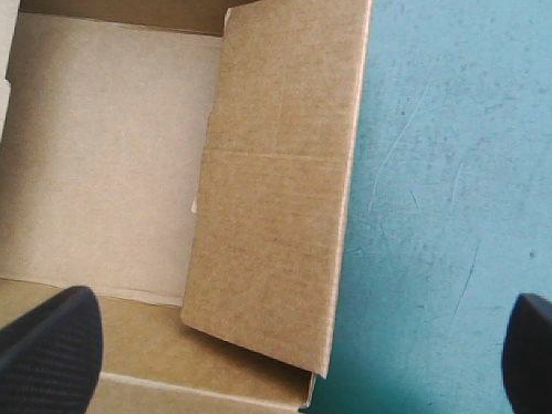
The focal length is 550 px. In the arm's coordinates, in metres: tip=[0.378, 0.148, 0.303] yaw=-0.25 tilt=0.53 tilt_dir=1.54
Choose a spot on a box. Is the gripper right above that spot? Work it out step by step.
Box: pixel (118, 193)
Going straight down, the gripper lands at: (329, 303)
Offset right in the picture ≈ -0.144 m
Offset up in the picture ≈ 0.060 m
Picture right, in the arm's axes = (cos(yaw), sin(yaw)) = (cos(-0.25), sin(-0.25)) = (0.969, -0.247)
Picture up, in the arm's axes = (-sin(yaw), cos(yaw)) = (0.247, 0.969)
Move = offset right × picture right + offset up × picture up = -0.144 × (0.969, -0.247) + 0.060 × (0.247, 0.969) = (-0.125, 0.094) m
Goal = tip + move = (0.378, 0.148) + (-0.125, 0.094) = (0.253, 0.242) m
Length of the move = √((-0.125)² + 0.094²) = 0.156 m
Lined up (within 0.02 m)? 0.156 ≥ 0.02, so no
